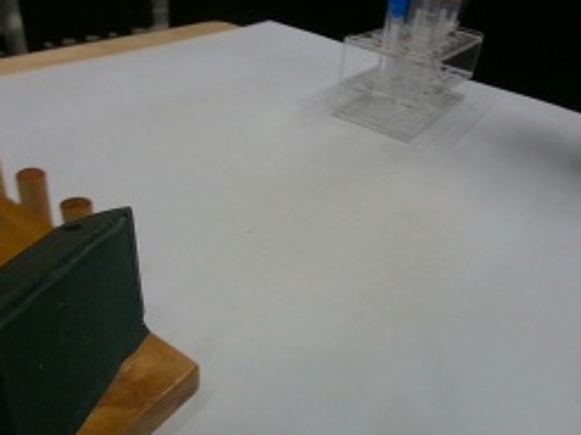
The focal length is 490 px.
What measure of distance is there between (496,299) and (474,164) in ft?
0.555

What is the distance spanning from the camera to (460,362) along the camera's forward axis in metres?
0.224

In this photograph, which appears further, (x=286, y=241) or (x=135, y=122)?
(x=135, y=122)

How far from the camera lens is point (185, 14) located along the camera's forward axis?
1556 mm

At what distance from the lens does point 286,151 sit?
386mm

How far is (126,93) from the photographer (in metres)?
0.447

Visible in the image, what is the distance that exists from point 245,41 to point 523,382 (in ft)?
1.743

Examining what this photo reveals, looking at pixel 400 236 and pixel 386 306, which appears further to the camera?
pixel 400 236

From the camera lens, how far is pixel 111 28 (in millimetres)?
2543

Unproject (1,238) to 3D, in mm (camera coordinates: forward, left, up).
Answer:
(138, 77, -6)

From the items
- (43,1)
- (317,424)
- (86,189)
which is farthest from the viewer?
(43,1)

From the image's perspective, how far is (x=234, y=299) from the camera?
24.6cm

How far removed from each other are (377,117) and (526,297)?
240 mm

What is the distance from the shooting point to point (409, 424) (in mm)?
195

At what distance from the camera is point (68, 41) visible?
2.396 metres

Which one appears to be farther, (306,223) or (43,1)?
(43,1)

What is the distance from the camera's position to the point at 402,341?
0.232 metres

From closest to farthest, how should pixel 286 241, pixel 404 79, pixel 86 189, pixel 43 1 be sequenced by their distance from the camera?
1. pixel 286 241
2. pixel 86 189
3. pixel 404 79
4. pixel 43 1

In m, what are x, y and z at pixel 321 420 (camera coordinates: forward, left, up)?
(0.195, -0.013, -0.081)

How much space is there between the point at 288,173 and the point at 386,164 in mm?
84

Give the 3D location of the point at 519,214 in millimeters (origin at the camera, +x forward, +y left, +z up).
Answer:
(340, -166, 2)

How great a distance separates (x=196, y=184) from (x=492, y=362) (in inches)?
8.31

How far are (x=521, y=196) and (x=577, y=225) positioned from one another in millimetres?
45
